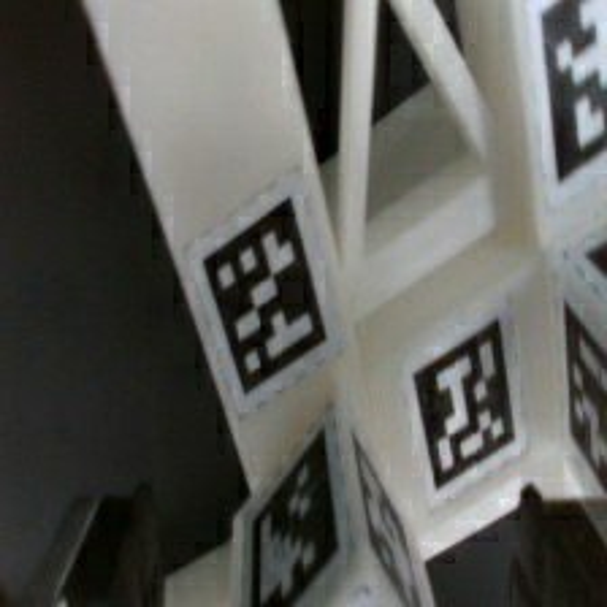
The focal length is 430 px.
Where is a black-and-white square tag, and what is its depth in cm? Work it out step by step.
Pixel: (261, 277)
Endpoints: (208, 312), (324, 275)
Apparent size = sqrt((324 - 208)**2 + (312 - 275)**2) = 122 px
Physical size ~ 2.4 cm
Depth = focal length * physical size / apparent size = 430 * 2.4 / 122 = 8.5 cm
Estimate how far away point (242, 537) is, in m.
0.090
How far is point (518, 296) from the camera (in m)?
0.092
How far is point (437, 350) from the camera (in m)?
0.094
